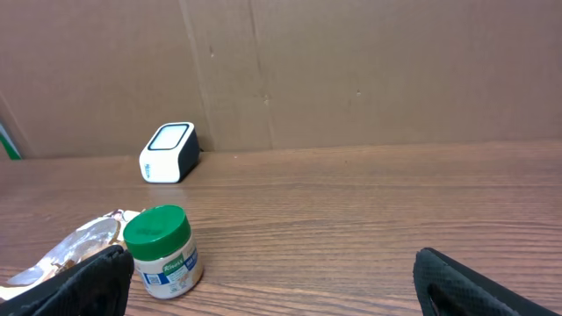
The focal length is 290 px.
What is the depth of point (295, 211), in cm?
43.4
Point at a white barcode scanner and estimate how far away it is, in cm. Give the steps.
Pixel: (169, 158)
Opposite edges: (141, 152), (198, 152)
Size in pixels = 198 - 141 = 57 px
Actual size: about 11.5 cm
Distance from the camera = focal length * actual size / size in pixels = 290 * 11.5 / 57 = 58.5 cm
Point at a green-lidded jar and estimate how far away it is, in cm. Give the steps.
Pixel: (156, 233)
Opposite edges: (147, 209), (181, 293)
Size in pixels = sqrt((181 - 147)^2 + (293 - 209)^2) = 91 px
Actual size: about 10.0 cm
Distance from the camera = focal length * actual size / size in pixels = 290 * 10.0 / 91 = 31.9 cm
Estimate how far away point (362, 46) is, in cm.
53.5
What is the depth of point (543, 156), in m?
0.483
